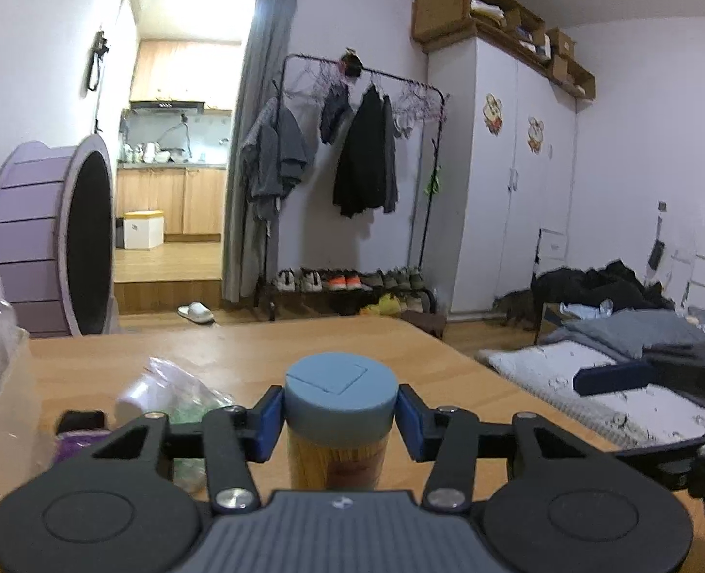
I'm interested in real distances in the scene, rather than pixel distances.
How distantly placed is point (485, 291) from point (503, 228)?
42.3 cm

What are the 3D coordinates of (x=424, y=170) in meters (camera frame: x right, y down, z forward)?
(0.476, -0.763, 2.265)

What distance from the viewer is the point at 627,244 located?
2.036 m

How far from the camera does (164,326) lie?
1678mm

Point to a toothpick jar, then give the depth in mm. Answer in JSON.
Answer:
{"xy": [340, 409], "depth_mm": 125}

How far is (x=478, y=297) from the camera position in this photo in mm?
2228

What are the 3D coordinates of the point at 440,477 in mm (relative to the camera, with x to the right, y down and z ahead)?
(19, 39, 66)

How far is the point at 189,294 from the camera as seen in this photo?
1.962m

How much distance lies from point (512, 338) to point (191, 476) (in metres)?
2.208

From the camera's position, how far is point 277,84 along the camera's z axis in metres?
1.679

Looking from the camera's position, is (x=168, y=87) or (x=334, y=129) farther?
(x=168, y=87)

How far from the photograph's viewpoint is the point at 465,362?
417mm

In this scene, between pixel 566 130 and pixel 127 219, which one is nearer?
pixel 566 130

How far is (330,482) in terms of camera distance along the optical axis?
0.137 m

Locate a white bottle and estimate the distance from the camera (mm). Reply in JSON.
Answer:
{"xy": [139, 402], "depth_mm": 208}

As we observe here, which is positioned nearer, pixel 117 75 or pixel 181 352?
pixel 181 352

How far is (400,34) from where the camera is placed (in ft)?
6.750

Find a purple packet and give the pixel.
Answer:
(81, 441)

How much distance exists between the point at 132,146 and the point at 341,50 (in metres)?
2.399

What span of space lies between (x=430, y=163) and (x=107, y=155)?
1.843 meters
